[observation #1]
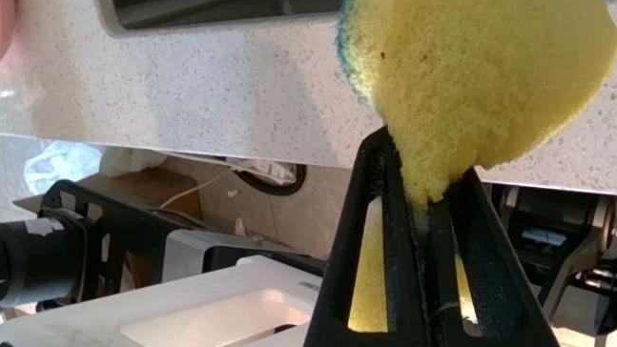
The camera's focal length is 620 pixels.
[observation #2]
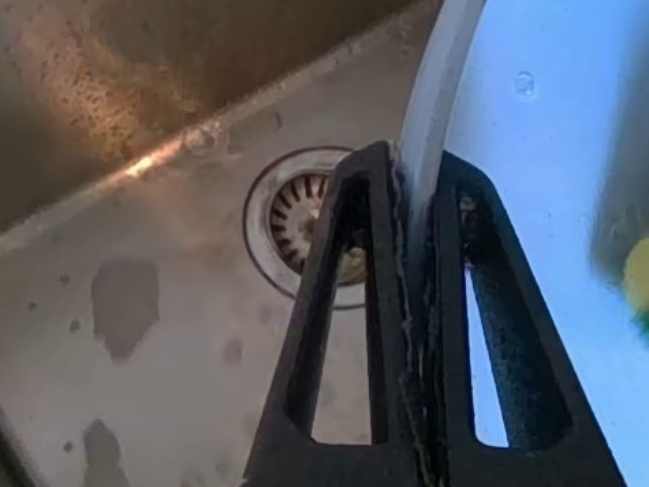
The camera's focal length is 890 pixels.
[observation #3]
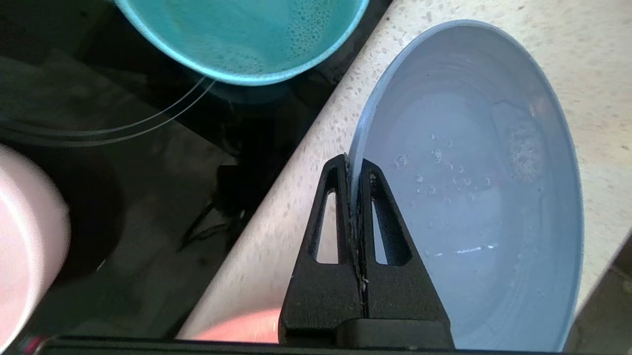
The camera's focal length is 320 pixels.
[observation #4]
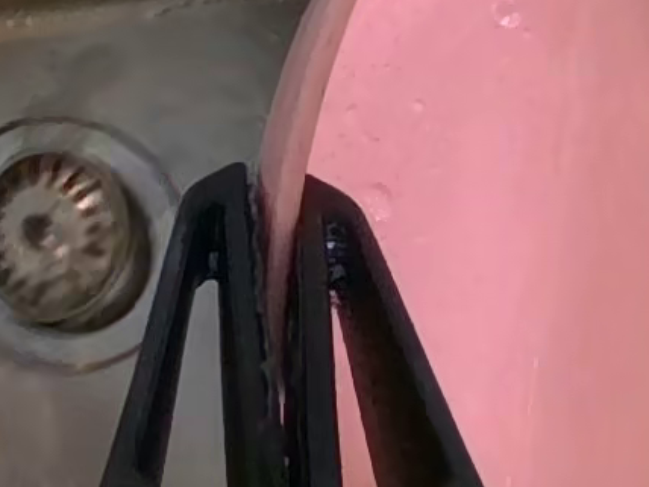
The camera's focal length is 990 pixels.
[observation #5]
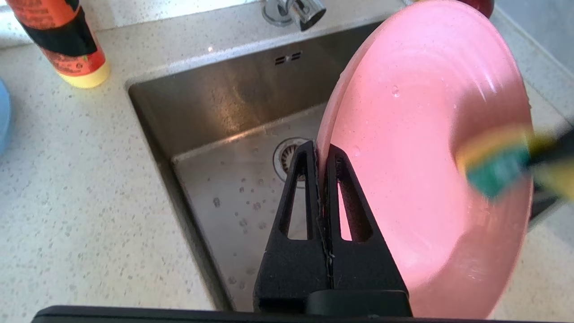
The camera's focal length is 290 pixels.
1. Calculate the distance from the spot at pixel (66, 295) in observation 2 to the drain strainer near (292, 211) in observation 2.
I get 150 millimeters.
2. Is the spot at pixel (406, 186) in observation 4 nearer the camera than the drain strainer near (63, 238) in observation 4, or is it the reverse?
Looks like the spot at pixel (406, 186) in observation 4.
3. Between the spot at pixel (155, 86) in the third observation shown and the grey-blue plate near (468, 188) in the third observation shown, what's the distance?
Somewhere around 195 millimeters.
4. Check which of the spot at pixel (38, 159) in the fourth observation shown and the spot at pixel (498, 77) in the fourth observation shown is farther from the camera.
That's the spot at pixel (38, 159) in the fourth observation shown.
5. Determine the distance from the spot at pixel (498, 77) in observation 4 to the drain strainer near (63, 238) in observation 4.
Just about 303 millimeters.
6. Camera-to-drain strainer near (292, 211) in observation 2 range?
Somewhere near 579 millimeters.
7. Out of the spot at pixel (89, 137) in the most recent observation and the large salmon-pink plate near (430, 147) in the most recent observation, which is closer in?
The large salmon-pink plate near (430, 147) in the most recent observation is closer to the camera.
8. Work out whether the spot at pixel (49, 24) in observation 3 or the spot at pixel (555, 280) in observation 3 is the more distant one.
The spot at pixel (555, 280) in observation 3 is the more distant one.
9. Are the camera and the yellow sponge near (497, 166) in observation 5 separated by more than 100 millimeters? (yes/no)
Yes.
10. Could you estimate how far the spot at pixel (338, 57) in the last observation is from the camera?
It's 554 millimeters away.
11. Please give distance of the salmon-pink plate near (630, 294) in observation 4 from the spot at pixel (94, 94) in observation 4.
They're about 310 millimeters apart.
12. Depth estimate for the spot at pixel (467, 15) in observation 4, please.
About 166 millimeters from the camera.
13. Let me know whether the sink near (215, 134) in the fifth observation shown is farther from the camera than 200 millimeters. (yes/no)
Yes.
